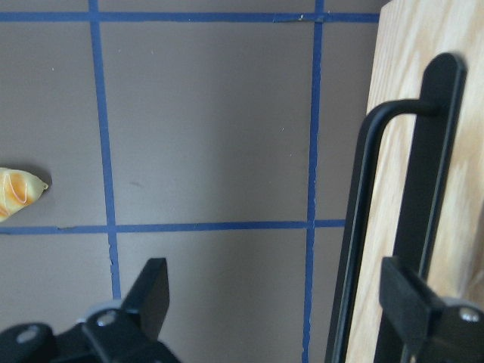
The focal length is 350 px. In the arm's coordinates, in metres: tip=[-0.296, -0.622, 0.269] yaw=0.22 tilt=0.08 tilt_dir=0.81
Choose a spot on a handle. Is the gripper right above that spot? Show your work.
Handle: at (424, 188)
Where the gripper would land: (247, 177)
Offset right in the image ~ 0.081 m
Offset up in the image ~ 0.029 m, after correcting for the viewing angle (in raw pixels, the point is below the landing spot)
Image right, in the arm's axes = (cos(yaw), sin(yaw)) = (cos(0.22), sin(0.22)) = (0.976, 0.218)
Image up, in the arm's axes = (-sin(yaw), cos(yaw)) = (-0.218, 0.976)
Move = offset right * image right + offset up * image up = 0.081 * (0.976, 0.218) + 0.029 * (-0.218, 0.976) = (0.073, 0.046) m
New position = tip + move = (-0.296, -0.622) + (0.073, 0.046) = (-0.223, -0.576) m
Length of the move = sqrt(0.073**2 + 0.046**2) = 0.086 m
Lined up (within 0.02 m)? 0.086 >= 0.02, so no
